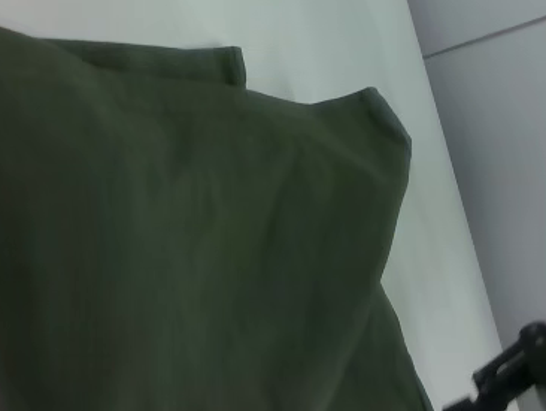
The point at (397,90) is at a depth of 77.0 cm.
The z-distance from the camera to the point at (264,147) is 46.9 cm.
The estimated distance from the point at (397,90) to the point at (291,254) is 34.2 cm.
